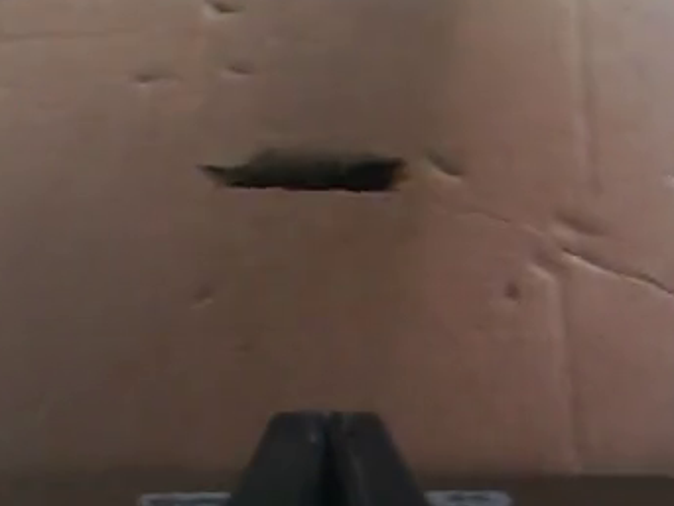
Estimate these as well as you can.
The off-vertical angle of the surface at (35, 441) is 89°.
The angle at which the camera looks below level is 63°.
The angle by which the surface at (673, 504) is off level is 81°.
